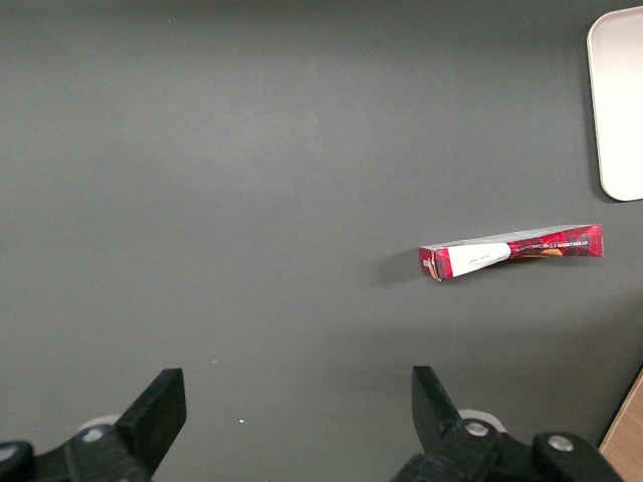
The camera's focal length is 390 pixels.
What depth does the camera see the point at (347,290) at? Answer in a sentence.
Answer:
The estimated depth of the point at (347,290) from the camera is 60.7 centimeters.
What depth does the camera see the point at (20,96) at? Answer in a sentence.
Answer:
The estimated depth of the point at (20,96) from the camera is 61.5 centimeters.
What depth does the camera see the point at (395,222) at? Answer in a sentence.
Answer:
The estimated depth of the point at (395,222) from the camera is 59.5 centimeters.
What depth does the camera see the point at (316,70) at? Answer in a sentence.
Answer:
The estimated depth of the point at (316,70) from the camera is 58.4 centimeters.
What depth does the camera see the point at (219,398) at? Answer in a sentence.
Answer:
The estimated depth of the point at (219,398) from the camera is 63.4 centimeters.
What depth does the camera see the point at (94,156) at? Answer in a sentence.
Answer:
The estimated depth of the point at (94,156) from the camera is 61.5 centimeters.
